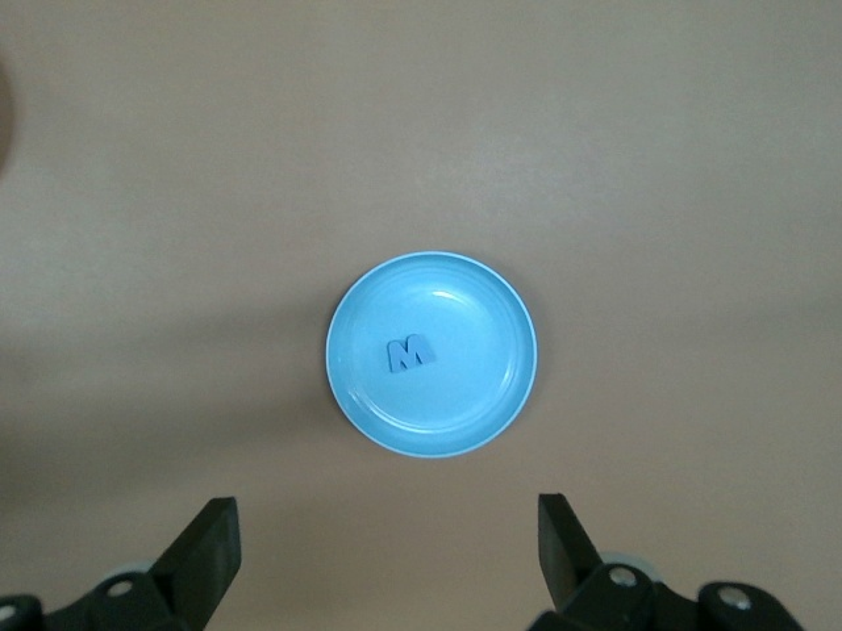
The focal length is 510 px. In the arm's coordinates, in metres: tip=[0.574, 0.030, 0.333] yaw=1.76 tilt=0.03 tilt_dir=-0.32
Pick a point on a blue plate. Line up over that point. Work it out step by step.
Blue plate: pixel (434, 347)
Where the gripper would land: (414, 331)
Gap right in the image ~ 0.019 m
Gap up in the image ~ -0.016 m
Image right, in the arm's axes = (cos(yaw), sin(yaw)) = (cos(1.76), sin(1.76)) = (-0.188, 0.982)
Image up, in the arm's axes = (-sin(yaw), cos(yaw)) = (-0.982, -0.188)
Move = gap right * image right + gap up * image up = 0.019 * (-0.188, 0.982) + (-0.016) * (-0.982, -0.188) = (0.012, 0.022) m
New position = tip + move = (0.574, 0.030) + (0.012, 0.022) = (0.586, 0.052) m
Length of the move = sqrt(0.012**2 + 0.022**2) = 0.025 m
Lined up already (within 0.02 m)? 0.025 >= 0.02, so no
